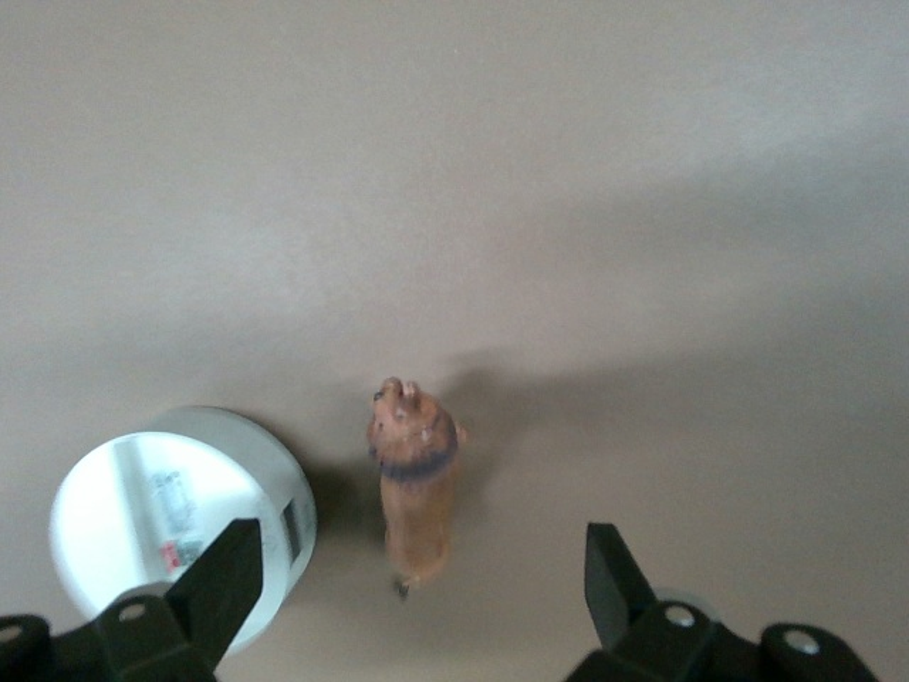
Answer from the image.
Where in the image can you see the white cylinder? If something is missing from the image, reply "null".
(178, 519)
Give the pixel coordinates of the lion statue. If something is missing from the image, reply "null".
(414, 480)
